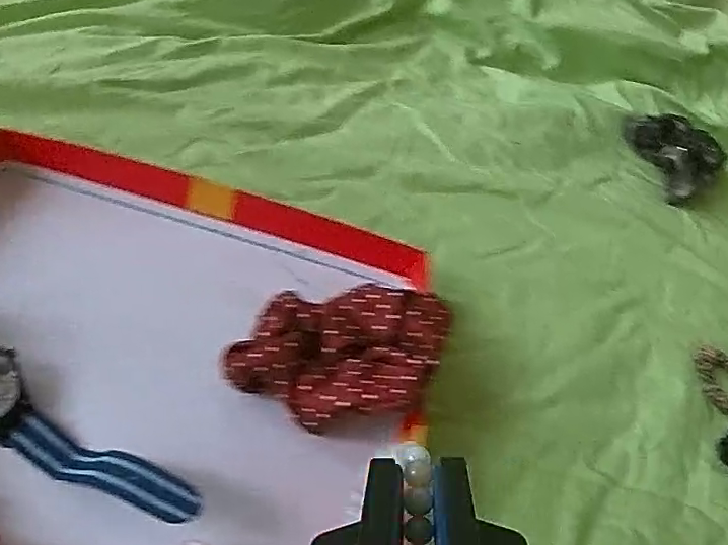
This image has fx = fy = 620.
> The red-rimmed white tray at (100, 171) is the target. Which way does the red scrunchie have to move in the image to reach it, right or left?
Left.
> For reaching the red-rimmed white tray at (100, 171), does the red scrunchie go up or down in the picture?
Up.
